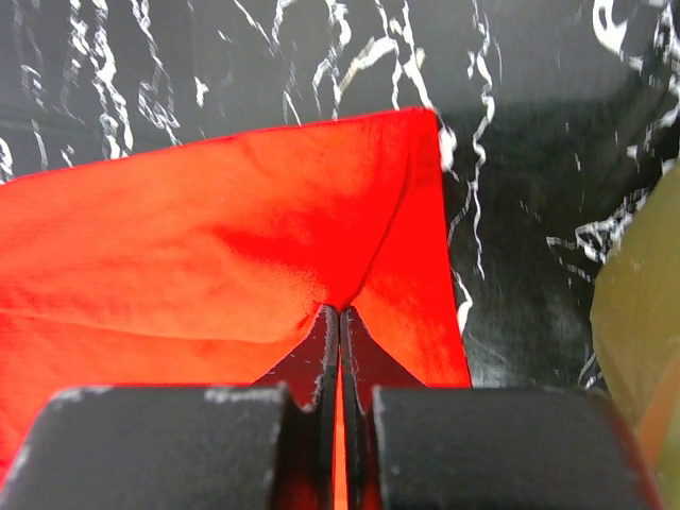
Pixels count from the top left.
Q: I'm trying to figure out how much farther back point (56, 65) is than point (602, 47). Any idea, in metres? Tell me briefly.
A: Around 0.118m deeper.
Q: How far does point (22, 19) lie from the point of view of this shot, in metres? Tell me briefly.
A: I'd say 0.309m.
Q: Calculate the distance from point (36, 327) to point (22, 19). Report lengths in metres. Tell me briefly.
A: approx 0.241m
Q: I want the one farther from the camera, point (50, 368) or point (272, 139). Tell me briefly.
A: point (50, 368)
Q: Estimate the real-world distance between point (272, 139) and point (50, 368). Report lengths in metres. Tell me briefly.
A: Approximately 0.287m.
